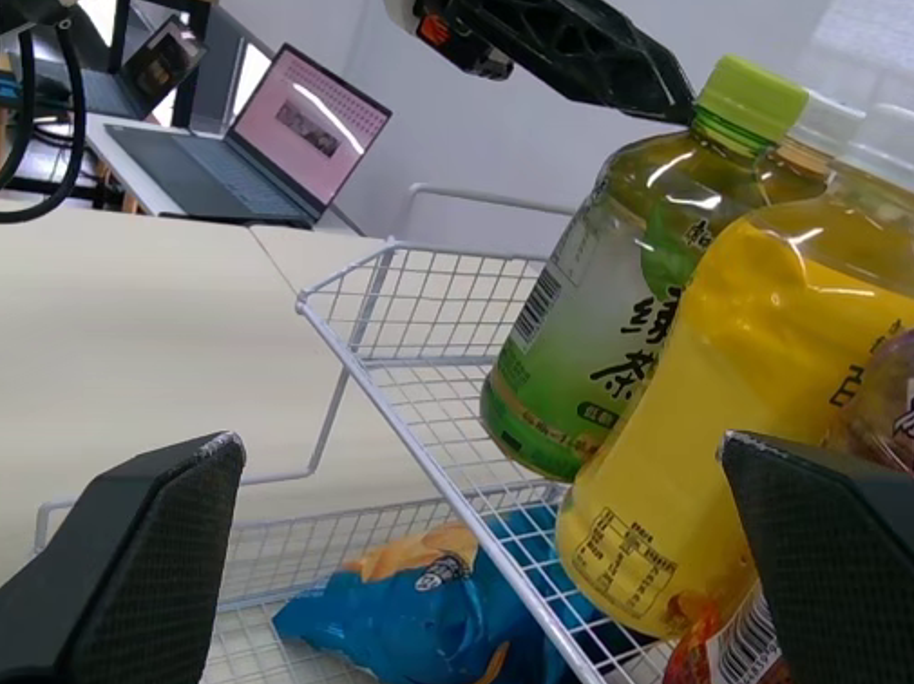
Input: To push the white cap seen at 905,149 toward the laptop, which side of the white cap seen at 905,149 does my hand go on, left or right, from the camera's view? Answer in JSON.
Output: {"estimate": "right"}
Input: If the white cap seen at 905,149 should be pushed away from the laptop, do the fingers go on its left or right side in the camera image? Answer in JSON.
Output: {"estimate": "left"}
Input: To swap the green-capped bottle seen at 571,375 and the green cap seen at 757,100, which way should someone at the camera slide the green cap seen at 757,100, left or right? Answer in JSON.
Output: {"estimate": "left"}
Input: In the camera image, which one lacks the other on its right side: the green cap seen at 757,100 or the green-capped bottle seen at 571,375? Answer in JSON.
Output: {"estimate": "the green cap"}
